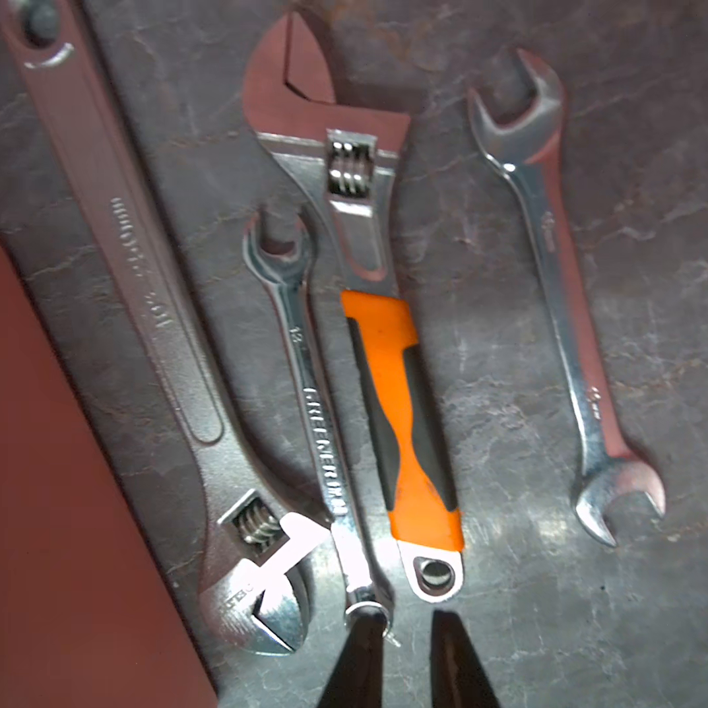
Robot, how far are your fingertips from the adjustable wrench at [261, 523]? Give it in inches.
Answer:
I'd put it at 4.0 in.
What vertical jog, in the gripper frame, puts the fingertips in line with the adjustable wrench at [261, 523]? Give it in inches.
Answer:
The gripper should go 1.4 in down.
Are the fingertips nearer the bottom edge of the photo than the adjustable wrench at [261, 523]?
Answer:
Yes.
